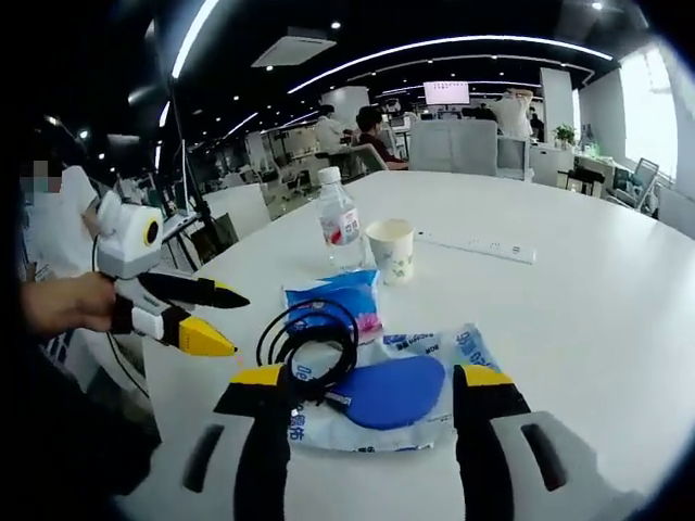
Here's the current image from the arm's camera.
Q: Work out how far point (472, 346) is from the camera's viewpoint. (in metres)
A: 0.217 m.
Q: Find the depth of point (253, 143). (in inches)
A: 175.9 in.
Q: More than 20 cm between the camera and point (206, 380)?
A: Yes.
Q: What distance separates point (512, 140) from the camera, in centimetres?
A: 140.2 cm.
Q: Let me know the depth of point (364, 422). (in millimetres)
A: 180 mm.
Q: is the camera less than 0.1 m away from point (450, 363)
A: No.
